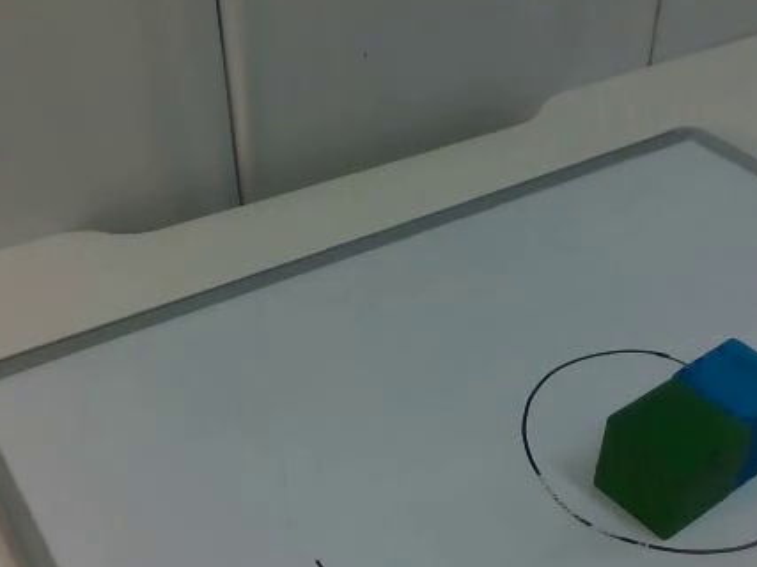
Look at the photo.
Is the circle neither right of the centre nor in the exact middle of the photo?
no
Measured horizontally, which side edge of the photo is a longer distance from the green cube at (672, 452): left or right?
left
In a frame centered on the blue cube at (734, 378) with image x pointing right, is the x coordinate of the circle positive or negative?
negative
